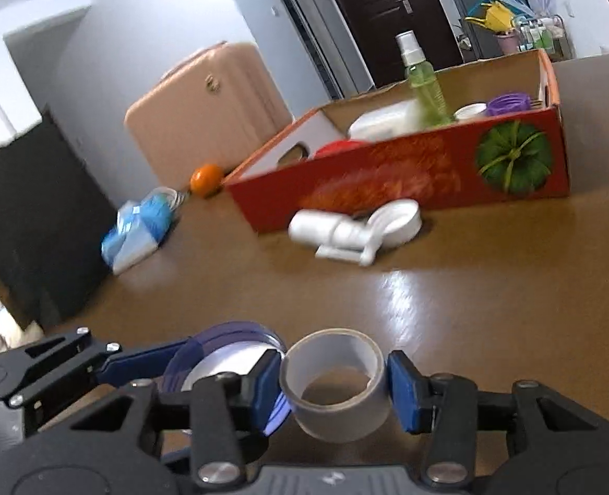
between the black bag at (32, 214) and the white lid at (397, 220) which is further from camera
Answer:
The black bag.
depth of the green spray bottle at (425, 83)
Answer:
Approx. 0.416 meters.
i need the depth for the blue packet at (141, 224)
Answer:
Approx. 0.580 meters.
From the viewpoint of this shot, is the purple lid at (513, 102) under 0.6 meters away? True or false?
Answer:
True.
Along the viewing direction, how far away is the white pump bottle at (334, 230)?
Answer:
Approx. 0.303 meters.
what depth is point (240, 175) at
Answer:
Approx. 0.420 meters.
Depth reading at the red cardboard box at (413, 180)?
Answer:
Approx. 0.290 meters.
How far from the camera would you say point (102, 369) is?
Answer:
Approx. 0.174 meters.
